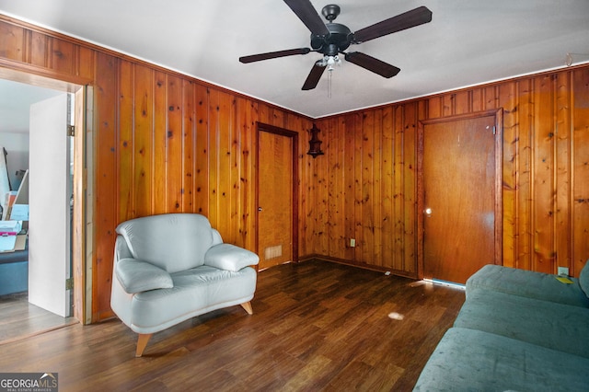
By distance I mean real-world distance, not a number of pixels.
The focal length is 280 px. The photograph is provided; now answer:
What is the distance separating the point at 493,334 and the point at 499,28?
2235 mm

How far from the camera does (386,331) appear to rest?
234 centimetres

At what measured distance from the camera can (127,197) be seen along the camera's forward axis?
2.66 meters

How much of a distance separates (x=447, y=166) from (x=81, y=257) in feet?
13.4

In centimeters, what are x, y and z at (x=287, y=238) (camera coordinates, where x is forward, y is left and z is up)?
(453, 11, -70)

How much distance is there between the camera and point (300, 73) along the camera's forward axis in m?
3.00

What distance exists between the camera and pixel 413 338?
223cm

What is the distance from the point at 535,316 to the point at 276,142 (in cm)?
357

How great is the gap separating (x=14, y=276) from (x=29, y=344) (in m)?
1.43

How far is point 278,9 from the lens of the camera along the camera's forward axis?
194 centimetres

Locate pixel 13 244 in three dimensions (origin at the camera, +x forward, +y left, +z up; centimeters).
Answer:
(315, 321, -55)

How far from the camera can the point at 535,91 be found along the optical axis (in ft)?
9.79

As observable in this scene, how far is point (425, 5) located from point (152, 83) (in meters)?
2.53

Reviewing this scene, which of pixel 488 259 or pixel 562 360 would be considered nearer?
pixel 562 360

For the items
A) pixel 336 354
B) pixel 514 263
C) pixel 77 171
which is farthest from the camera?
pixel 514 263

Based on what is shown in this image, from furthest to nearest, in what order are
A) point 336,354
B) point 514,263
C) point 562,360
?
point 514,263, point 336,354, point 562,360

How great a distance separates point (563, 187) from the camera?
285 centimetres

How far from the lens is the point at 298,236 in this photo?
459 cm

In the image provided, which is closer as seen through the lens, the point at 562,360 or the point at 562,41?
the point at 562,360

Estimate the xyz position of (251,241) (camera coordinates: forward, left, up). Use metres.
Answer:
(3.82, 0.59, -0.63)

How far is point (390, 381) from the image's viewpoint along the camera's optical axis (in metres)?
1.72

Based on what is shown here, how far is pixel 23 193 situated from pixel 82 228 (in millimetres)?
2401

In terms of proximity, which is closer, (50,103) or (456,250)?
(50,103)
